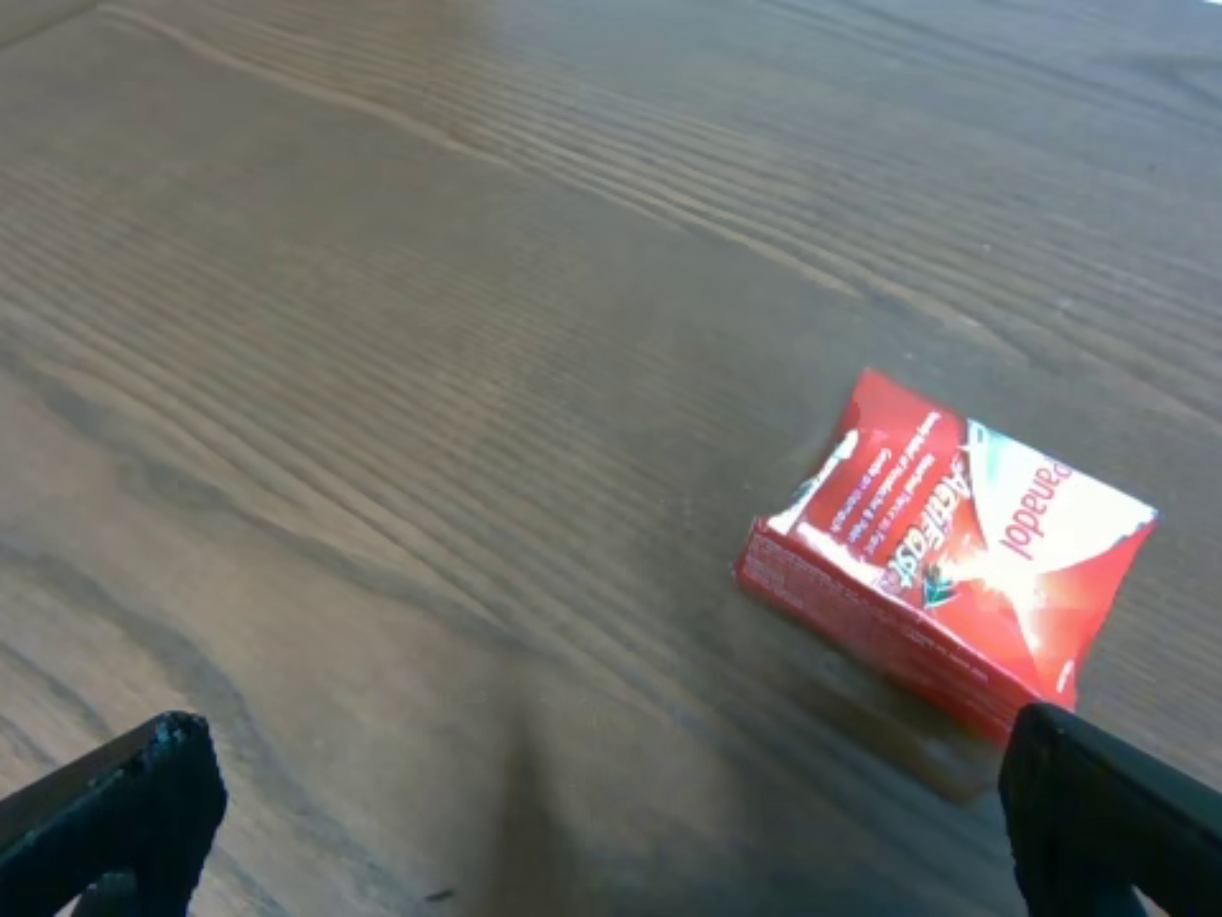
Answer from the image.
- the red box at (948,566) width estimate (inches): 2.9
